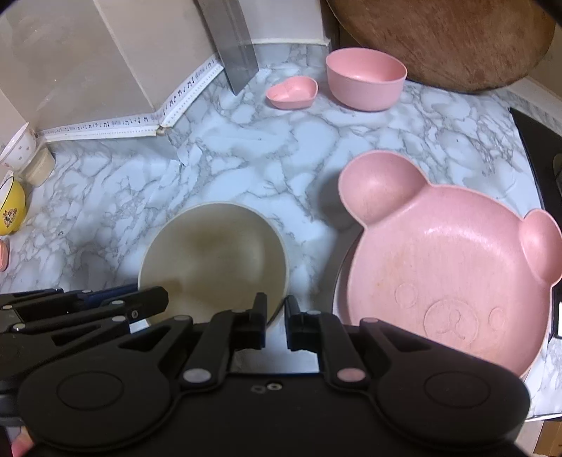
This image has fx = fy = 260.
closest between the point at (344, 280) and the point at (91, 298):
the point at (91, 298)
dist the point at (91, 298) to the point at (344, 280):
17.1 cm
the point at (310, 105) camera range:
32.4 cm
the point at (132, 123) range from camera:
28.7 cm
